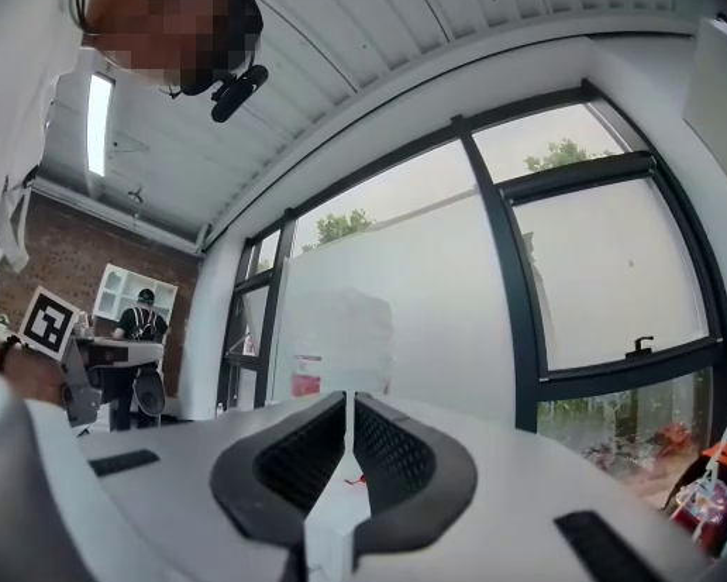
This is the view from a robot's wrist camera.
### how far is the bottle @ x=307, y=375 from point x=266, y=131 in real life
Between point x=266, y=131 and the bottle @ x=307, y=375, the distance is 1.85 meters.

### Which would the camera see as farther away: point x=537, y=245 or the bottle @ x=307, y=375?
Of point x=537, y=245 and the bottle @ x=307, y=375, the one with the larger depth is point x=537, y=245.

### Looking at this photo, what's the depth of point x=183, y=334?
The distance from the camera to point x=183, y=334 is 2.34 meters.

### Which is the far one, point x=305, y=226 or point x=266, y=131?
Looking at point x=305, y=226 and point x=266, y=131, the one further back is point x=305, y=226.

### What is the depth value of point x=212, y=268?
From where the picture was taken, point x=212, y=268 is about 2.22 meters away.

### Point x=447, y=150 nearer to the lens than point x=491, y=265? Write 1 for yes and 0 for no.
0

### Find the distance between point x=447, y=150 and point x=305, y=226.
A straight line from point x=447, y=150 to point x=305, y=226 would be 1.31 meters long.

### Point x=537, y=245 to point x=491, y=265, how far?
Point x=537, y=245 and point x=491, y=265 sit about 0.21 meters from each other.

